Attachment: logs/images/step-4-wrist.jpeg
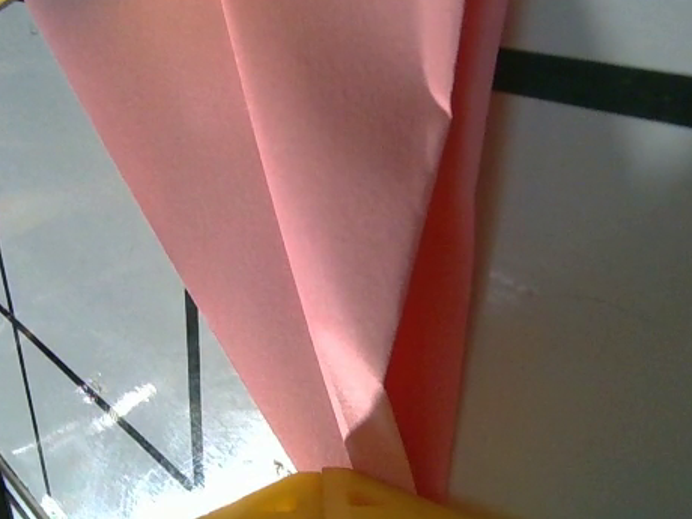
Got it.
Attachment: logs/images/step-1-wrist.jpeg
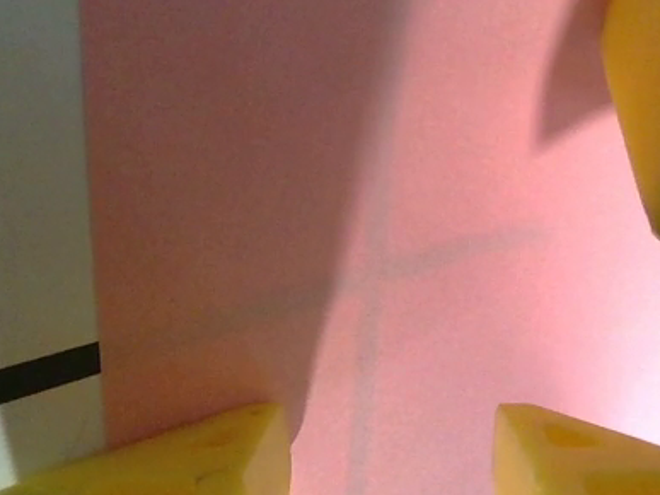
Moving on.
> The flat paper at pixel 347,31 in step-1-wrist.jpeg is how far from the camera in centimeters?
7.8 cm, roughly.
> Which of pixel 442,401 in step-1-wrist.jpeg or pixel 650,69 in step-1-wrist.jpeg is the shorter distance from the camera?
Pixel 650,69 in step-1-wrist.jpeg is the nearer one.
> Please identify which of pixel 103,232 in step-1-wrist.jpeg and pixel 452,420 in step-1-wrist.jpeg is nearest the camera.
Pixel 103,232 in step-1-wrist.jpeg is closer to the camera.
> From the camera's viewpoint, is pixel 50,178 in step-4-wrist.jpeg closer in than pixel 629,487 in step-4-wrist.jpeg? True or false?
false
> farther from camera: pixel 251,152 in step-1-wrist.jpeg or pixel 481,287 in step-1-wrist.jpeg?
Pixel 481,287 in step-1-wrist.jpeg, it's more distant.
